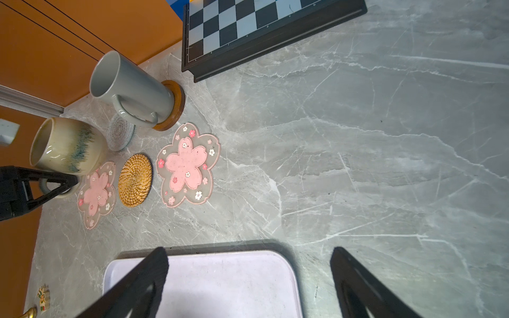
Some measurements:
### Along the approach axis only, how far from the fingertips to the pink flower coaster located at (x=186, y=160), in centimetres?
23.9 centimetres

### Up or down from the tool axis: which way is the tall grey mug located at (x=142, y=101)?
up

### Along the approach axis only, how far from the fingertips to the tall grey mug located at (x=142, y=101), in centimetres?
26.1 centimetres

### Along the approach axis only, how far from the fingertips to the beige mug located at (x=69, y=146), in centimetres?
20.9 centimetres

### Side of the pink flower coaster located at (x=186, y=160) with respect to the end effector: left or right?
left

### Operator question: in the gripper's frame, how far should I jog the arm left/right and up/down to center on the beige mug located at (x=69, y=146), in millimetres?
left 304 millimetres and down 34 millimetres

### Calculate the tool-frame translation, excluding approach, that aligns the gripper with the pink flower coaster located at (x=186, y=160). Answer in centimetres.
left 12.3 centimetres and down 7.4 centimetres

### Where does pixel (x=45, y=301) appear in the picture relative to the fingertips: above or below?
below

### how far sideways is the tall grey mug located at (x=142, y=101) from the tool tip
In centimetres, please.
left 19.4 centimetres

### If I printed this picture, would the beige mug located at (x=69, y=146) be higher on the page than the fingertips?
yes

